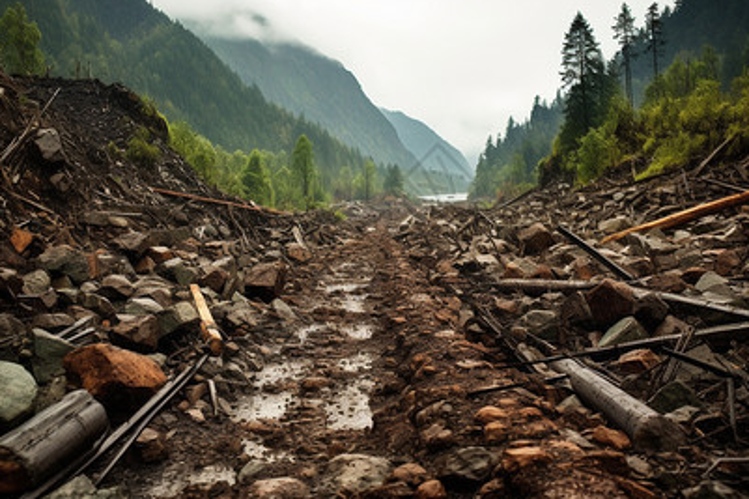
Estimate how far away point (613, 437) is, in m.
3.073
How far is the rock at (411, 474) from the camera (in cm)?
301.0
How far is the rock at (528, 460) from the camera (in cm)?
267.0
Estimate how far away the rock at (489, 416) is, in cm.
341.8
